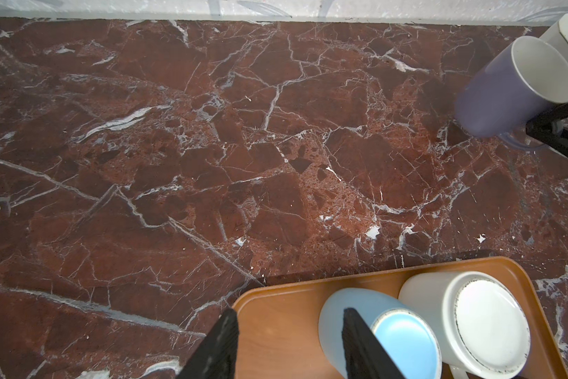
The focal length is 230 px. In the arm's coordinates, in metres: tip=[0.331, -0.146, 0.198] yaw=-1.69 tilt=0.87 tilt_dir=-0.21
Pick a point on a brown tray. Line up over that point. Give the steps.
Brown tray: at (275, 342)
Going straight down, the gripper lands at: (270, 305)
Error right in the picture: about 0.007 m
Error up in the picture: about -0.034 m
Picture right, in the arm's axes = (cos(yaw), sin(yaw)) = (cos(-1.69), sin(-1.69)) = (-0.119, -0.993)
Picture up, in the arm's axes = (-sin(yaw), cos(yaw)) = (0.993, -0.119)
Move = error right * picture right + error up * picture up = 0.007 * (-0.119, -0.993) + (-0.034) * (0.993, -0.119) = (-0.035, -0.003) m
Goal = tip + move = (0.331, -0.146) + (-0.035, -0.003) = (0.296, -0.149) m
Distance to move = sqrt((-0.035)^2 + (-0.003)^2) = 0.035 m
Lined up to begin with (within 0.02 m)? 0.035 >= 0.02, so no
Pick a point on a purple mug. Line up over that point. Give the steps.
Purple mug: at (499, 93)
Going straight down, the gripper lands at: (270, 305)
Error right in the picture: about 0.262 m
Error up in the picture: about 0.214 m
Picture right, in the arm's axes = (cos(yaw), sin(yaw)) = (cos(-1.69), sin(-1.69)) = (-0.119, -0.993)
Picture up, in the arm's axes = (-sin(yaw), cos(yaw)) = (0.993, -0.119)
Move = error right * picture right + error up * picture up = 0.262 * (-0.119, -0.993) + 0.214 * (0.993, -0.119) = (0.181, -0.286) m
Goal = tip + move = (0.331, -0.146) + (0.181, -0.286) = (0.512, -0.432) m
Distance to move = sqrt(0.181^2 + (-0.286)^2) = 0.338 m
Lined up to begin with (within 0.02 m)? 0.338 >= 0.02, so no
